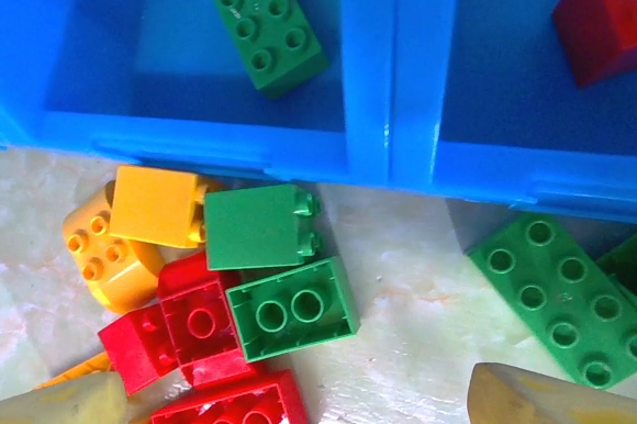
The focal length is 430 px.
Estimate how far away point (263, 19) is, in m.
0.180
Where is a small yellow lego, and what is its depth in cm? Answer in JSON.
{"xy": [157, 209], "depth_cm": 18.3}
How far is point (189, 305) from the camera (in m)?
0.191
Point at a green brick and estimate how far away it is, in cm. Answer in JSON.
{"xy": [569, 303], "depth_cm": 14.7}
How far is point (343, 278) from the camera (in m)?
0.178
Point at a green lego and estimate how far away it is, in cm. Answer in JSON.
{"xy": [279, 47], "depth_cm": 17.7}
